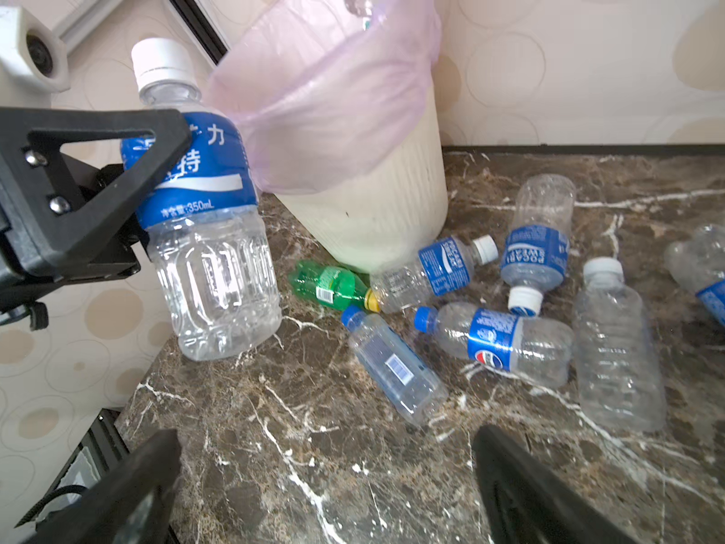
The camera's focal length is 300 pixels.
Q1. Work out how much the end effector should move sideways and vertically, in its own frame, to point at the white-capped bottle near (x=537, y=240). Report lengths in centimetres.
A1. 23.5 cm to the right / 3.7 cm down

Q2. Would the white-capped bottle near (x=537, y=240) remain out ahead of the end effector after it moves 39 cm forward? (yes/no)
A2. no

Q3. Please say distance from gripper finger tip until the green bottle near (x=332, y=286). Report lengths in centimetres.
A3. ~35.4 cm

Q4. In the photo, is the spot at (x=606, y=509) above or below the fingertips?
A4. below

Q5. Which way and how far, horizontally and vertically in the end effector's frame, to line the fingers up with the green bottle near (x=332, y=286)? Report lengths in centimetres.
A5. 1.1 cm to the right / 13.4 cm down

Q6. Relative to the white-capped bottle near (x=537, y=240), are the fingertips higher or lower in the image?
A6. lower

